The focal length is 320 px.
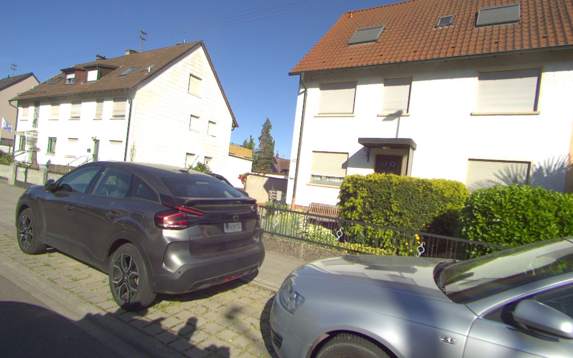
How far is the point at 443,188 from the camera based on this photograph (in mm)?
6580

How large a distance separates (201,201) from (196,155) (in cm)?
2149

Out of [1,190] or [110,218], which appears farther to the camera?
[1,190]

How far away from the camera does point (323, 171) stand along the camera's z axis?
12.8m

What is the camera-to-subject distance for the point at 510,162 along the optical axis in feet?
31.5

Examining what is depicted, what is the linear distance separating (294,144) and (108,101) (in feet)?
48.4

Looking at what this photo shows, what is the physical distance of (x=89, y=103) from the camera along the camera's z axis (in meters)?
22.2

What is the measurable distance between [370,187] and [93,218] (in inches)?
202

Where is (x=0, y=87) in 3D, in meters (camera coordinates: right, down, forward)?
(-33.60, -10.29, 37.14)

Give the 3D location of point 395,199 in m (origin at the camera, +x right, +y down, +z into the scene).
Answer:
(2.26, 0.41, 6.54)

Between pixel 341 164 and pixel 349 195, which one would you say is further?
pixel 341 164

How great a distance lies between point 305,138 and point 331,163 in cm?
155

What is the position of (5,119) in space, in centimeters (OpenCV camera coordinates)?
(-3255, -663, 3655)

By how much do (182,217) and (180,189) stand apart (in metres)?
0.37

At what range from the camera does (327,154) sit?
1270cm

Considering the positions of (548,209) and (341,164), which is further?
(341,164)

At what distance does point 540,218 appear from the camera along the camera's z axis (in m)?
4.73

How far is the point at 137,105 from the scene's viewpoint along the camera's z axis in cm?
1950

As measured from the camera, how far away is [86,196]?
3.88m

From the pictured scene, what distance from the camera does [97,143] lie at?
852 inches

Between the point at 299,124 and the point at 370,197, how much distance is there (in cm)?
704

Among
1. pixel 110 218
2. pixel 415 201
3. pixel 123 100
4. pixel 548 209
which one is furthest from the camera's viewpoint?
pixel 123 100

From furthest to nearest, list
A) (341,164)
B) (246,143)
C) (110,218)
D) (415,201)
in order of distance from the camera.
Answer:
1. (246,143)
2. (341,164)
3. (415,201)
4. (110,218)
